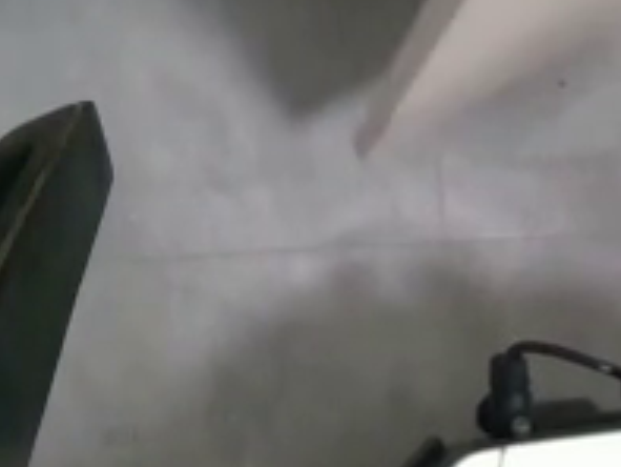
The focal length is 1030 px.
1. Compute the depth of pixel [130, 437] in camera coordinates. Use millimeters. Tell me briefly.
Pixel [130, 437] appears at a camera distance of 804 millimeters.
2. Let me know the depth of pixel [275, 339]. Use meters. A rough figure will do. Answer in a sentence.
Relative to the camera, pixel [275, 339] sits at a depth of 0.82 meters.
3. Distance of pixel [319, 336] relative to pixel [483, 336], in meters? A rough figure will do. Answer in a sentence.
The vector from pixel [483, 336] to pixel [319, 336] has a length of 0.13 meters.
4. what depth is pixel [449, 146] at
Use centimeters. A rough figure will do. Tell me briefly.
Along the camera's viewing axis, pixel [449, 146] is 84 centimeters out.
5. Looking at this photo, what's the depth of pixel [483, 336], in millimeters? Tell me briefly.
The depth of pixel [483, 336] is 832 millimeters.
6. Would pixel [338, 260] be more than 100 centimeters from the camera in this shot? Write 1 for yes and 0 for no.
0
